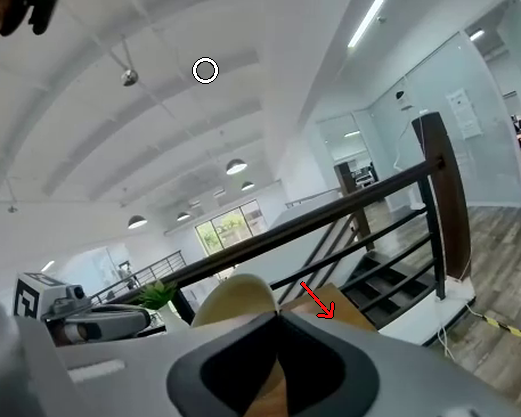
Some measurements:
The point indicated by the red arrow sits 43 centimeters from the camera.
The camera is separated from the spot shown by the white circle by 264 centimeters.
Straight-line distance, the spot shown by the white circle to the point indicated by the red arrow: 376 centimeters.
